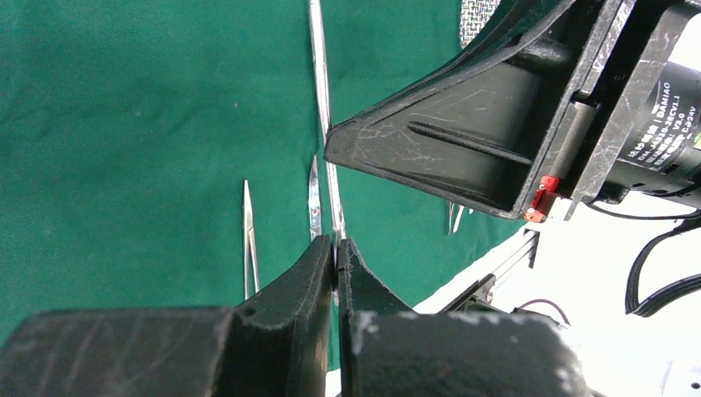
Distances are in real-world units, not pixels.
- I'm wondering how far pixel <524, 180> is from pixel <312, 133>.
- about 17.7 centimetres
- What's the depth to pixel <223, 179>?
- about 23.7 centimetres
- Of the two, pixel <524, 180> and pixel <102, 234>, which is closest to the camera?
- pixel <524, 180>
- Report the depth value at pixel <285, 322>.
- about 6.4 centimetres
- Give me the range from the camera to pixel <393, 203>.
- about 37.8 centimetres
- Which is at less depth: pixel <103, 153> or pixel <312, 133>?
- pixel <103, 153>
